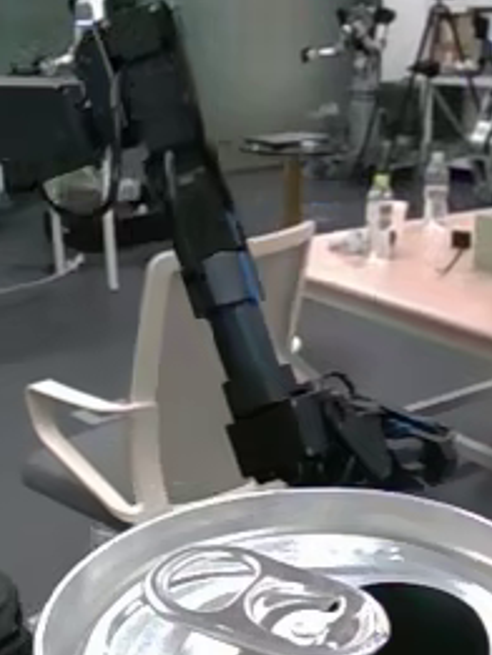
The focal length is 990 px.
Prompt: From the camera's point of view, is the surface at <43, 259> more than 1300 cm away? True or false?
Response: false

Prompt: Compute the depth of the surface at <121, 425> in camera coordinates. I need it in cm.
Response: 212.3 cm

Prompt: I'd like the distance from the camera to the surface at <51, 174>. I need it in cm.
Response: 51.7 cm

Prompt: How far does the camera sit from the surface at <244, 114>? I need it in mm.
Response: 7856 mm

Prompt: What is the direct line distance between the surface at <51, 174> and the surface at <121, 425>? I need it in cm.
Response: 164.1 cm

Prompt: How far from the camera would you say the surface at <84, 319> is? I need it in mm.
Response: 4564 mm

